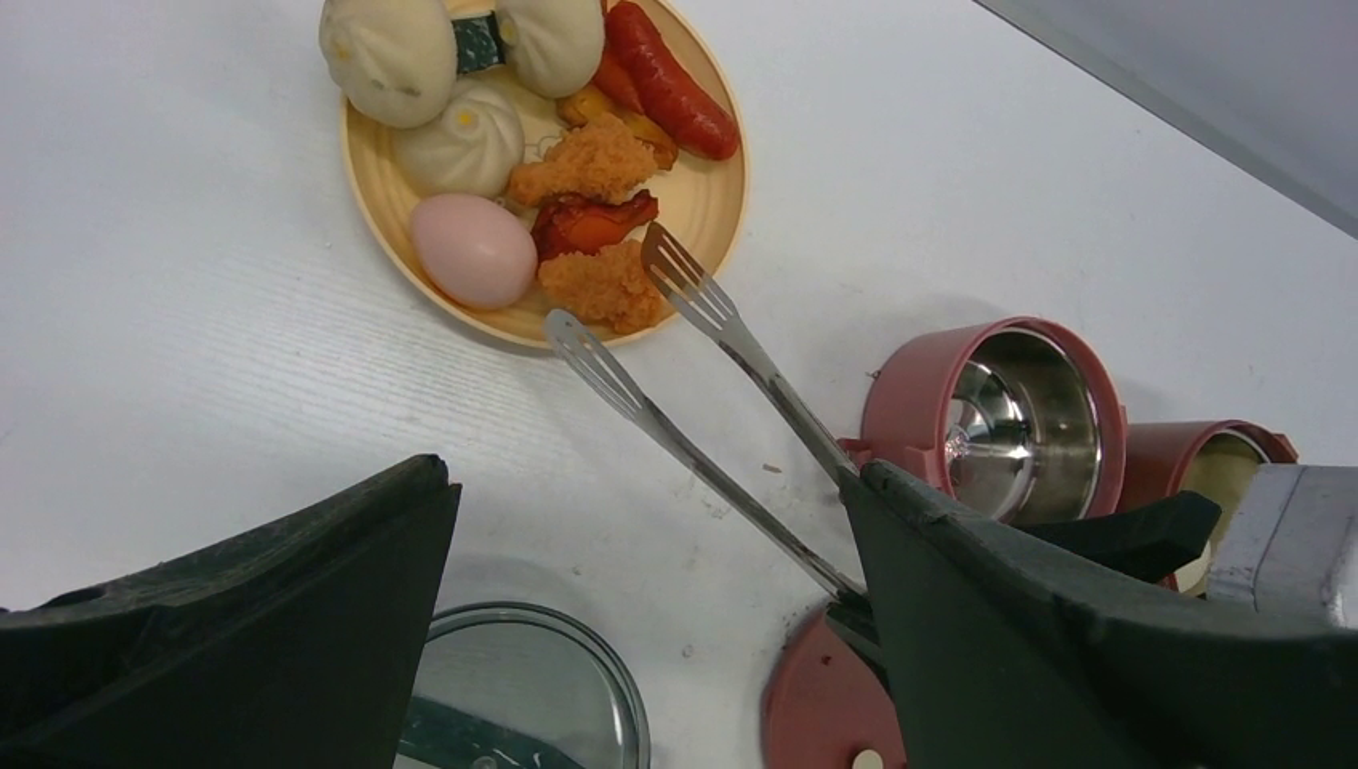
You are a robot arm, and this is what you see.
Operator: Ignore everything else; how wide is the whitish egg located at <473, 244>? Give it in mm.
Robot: 58 mm
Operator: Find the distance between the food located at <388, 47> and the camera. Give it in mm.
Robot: 261 mm
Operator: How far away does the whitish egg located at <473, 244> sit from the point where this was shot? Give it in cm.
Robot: 30.0 cm
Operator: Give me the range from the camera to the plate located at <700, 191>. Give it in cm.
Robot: 38.2 cm
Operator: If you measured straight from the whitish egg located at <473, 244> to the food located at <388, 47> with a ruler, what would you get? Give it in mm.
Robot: 80 mm
